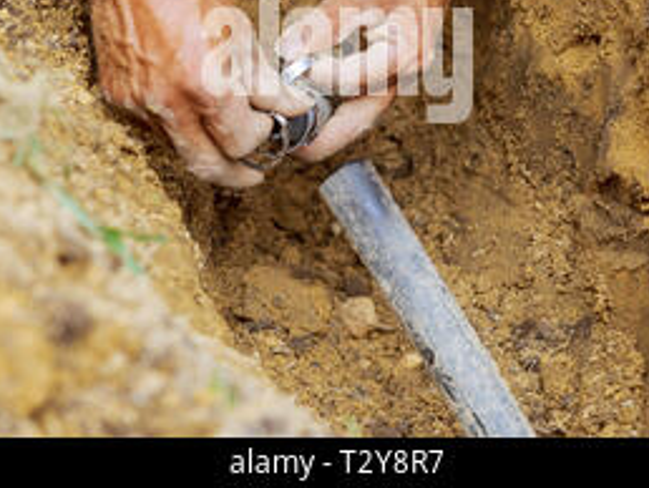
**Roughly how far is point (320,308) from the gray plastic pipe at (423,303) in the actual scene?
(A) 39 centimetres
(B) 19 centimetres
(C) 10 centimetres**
(C)

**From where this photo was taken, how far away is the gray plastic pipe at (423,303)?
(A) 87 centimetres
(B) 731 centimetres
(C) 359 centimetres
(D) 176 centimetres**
(A)

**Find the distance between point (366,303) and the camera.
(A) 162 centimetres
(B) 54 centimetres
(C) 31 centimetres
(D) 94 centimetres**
(D)

